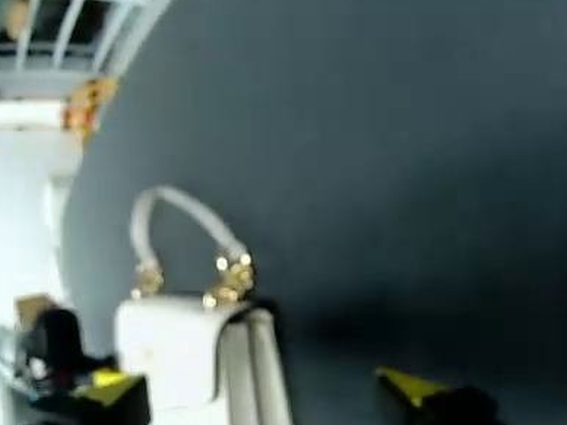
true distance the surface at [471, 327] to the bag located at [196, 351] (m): 0.155
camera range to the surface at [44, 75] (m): 2.401
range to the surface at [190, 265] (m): 0.268
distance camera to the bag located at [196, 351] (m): 0.172
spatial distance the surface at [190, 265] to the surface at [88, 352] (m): 0.718
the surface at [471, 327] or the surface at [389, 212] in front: surface at [471, 327]
